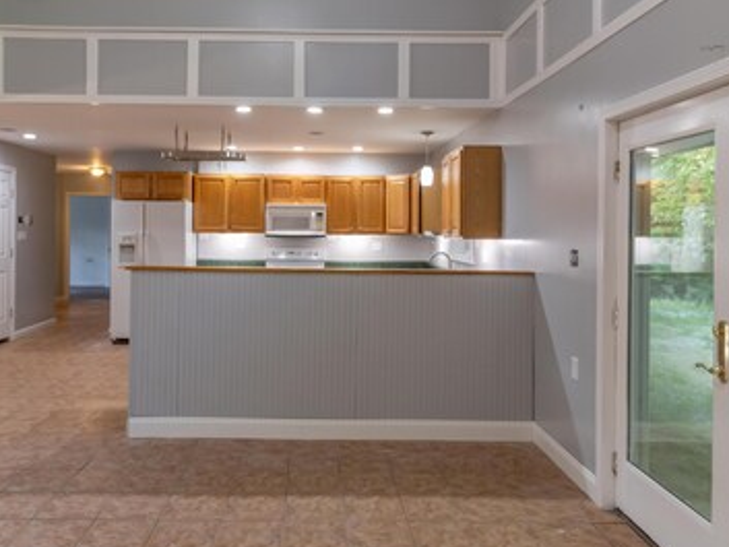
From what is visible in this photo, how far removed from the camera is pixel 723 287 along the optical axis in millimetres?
2247

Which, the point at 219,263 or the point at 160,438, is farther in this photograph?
the point at 219,263

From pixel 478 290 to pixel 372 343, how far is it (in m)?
0.81

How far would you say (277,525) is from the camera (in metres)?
2.84

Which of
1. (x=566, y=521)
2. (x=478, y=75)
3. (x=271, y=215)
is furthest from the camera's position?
(x=271, y=215)

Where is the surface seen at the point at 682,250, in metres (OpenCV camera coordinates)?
(1.38, -0.10, 2.57)

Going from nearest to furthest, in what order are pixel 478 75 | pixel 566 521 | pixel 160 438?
pixel 566 521 → pixel 160 438 → pixel 478 75

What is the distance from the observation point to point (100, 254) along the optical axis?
1277cm

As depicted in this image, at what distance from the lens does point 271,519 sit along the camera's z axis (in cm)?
290

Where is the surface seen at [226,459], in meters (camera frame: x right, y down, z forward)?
(-0.86, 1.14, 3.63)

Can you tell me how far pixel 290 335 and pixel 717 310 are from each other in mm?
2541

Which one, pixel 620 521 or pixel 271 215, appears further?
pixel 271 215

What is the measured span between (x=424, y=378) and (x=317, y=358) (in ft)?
2.47

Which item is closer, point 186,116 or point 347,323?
point 347,323

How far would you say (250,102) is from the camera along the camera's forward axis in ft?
15.3

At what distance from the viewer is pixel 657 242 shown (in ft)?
8.98

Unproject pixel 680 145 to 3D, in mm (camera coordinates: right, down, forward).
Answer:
(1377, -565, 2560)

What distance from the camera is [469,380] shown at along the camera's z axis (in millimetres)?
4059

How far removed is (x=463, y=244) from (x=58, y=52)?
4.20m

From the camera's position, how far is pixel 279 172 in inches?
302

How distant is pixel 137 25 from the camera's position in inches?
181

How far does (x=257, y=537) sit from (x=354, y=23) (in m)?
3.86

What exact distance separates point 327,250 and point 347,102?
3.45 metres
